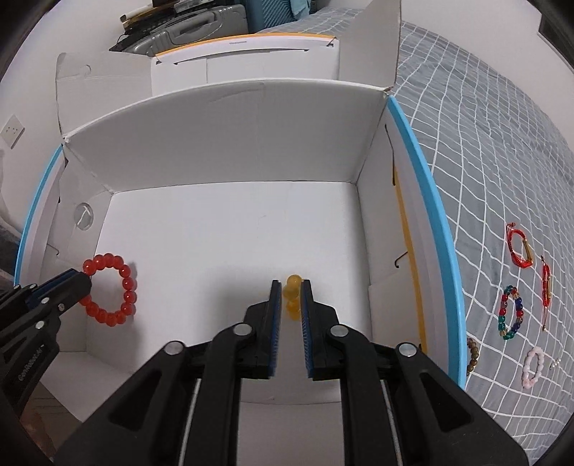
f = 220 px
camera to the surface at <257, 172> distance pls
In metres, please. Approx. 0.221 m
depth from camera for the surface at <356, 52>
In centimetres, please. Approx. 19.1 cm
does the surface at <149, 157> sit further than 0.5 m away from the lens No
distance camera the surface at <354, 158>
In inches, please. Approx. 7.8 in
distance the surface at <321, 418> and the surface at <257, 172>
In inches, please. Approx. 9.7 in
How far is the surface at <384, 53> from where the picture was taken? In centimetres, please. Approx. 12.4 cm
